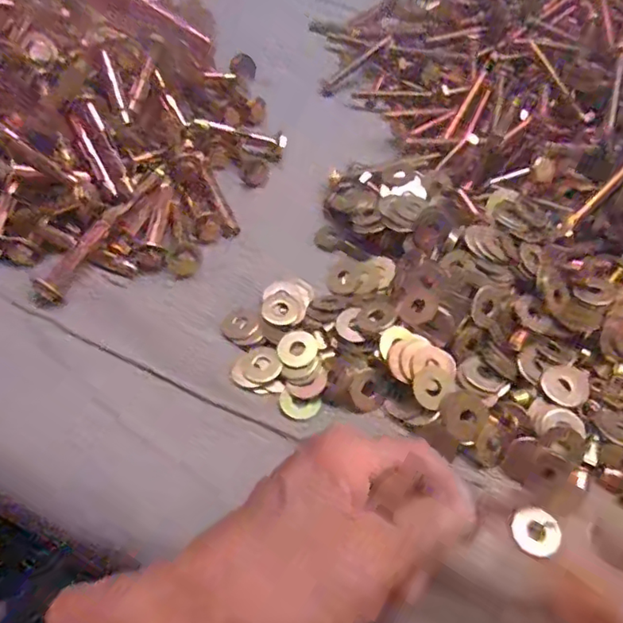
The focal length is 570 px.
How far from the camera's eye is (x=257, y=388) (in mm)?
292

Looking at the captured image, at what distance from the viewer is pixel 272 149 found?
1.290ft

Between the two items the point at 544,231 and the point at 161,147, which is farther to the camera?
the point at 161,147

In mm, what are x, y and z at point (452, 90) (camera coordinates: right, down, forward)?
(98, -154, 396)

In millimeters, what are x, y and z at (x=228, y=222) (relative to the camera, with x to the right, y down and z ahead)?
(-51, -55, 352)

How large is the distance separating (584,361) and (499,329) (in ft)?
0.165

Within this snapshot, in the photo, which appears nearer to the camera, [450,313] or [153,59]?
[450,313]

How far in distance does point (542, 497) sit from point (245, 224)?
0.743 feet

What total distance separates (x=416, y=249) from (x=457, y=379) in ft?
0.258

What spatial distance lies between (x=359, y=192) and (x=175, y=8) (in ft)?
0.768

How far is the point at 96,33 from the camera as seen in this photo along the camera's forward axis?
0.369 metres

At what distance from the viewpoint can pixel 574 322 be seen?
0.290 m

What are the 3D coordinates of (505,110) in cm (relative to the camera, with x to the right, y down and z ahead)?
(12.4, -12.9, 36.4)

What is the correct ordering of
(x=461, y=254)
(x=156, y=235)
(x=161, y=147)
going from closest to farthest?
(x=461, y=254) → (x=156, y=235) → (x=161, y=147)

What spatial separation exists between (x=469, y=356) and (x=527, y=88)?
19.5 cm

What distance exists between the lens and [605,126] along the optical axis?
0.338 m

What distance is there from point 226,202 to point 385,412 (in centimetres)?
17.0

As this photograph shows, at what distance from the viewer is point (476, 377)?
280 millimetres

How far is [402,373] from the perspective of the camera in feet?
0.903

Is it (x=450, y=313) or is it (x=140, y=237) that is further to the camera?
(x=140, y=237)

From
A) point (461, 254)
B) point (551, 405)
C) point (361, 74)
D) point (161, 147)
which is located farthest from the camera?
point (361, 74)

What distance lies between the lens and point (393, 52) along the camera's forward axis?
42.5cm

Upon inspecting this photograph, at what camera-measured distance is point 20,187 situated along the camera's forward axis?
1.070 feet
